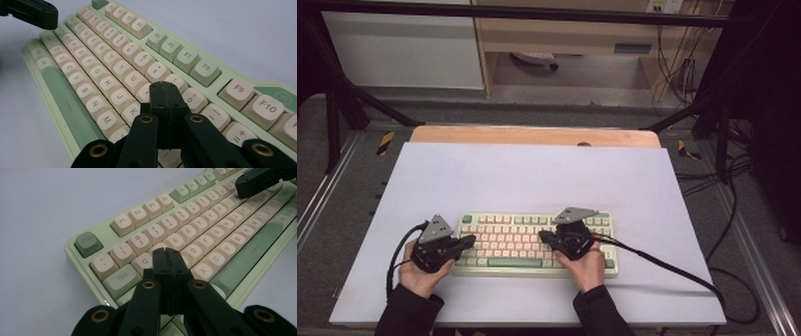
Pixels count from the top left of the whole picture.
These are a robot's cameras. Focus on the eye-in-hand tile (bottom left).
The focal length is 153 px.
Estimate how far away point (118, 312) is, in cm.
6.1
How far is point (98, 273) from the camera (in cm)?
12.1
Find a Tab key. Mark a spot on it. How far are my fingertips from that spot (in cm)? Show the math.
Where the fingertips would meet: at (161, 262), depth: about 11.4 cm
Tab key: at (122, 278), depth: about 11.9 cm
Forward = object depth - fingertip depth = 11.9 - 11.4 = 0.5 cm
Right of the fingertips: about -3.0 cm
Down from the fingertips: about 1.3 cm
Total distance = sqrt(forward^2 + right^2 + down^2) = sqrt(0.5^2 + (-3.0)^2 + 1.3^2) = 3.3 cm
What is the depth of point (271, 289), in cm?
15.4
